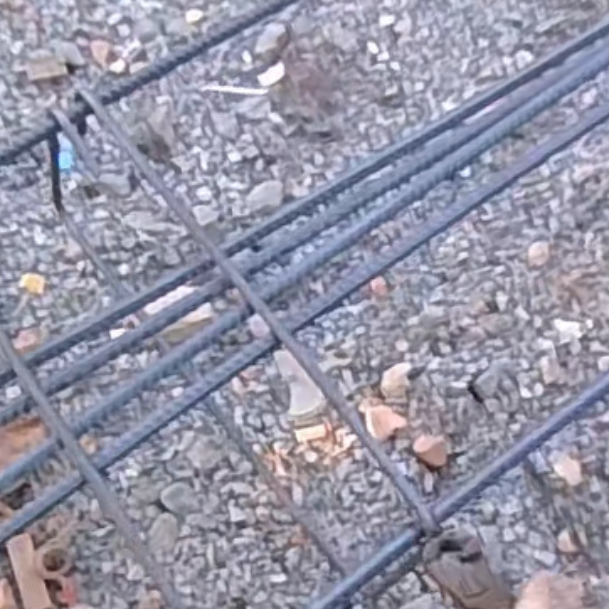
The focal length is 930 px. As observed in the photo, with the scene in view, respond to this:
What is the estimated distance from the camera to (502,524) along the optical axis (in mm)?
697

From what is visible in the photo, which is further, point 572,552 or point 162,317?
point 572,552

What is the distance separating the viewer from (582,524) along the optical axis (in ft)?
2.31

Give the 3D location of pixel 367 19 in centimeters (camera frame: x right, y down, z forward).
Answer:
(5.2, -24.8, 87.6)

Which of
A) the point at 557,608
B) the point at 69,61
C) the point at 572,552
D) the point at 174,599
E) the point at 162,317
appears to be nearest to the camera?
the point at 557,608

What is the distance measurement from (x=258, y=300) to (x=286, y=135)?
32.4cm

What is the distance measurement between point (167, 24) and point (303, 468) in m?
0.41

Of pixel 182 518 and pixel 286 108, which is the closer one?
pixel 182 518

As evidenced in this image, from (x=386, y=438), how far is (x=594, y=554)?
0.17 m

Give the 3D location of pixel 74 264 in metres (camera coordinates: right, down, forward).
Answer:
(-0.182, -0.031, 0.731)

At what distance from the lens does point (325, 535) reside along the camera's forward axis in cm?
66.3

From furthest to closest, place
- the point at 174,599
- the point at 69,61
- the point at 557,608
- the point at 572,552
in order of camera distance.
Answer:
the point at 69,61 → the point at 572,552 → the point at 174,599 → the point at 557,608

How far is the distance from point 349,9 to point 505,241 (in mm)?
256

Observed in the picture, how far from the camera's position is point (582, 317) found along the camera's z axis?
0.78 meters

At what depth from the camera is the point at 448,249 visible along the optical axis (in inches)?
30.99

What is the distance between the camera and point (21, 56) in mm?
802

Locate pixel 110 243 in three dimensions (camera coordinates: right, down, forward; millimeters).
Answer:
(-155, -48, 742)

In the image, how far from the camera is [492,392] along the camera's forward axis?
73.5 cm

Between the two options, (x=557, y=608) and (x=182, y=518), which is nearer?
(x=557, y=608)

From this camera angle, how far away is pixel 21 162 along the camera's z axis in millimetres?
761

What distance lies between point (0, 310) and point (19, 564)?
0.676ft

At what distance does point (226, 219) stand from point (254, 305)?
10.12 inches

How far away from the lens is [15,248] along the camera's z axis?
729 millimetres
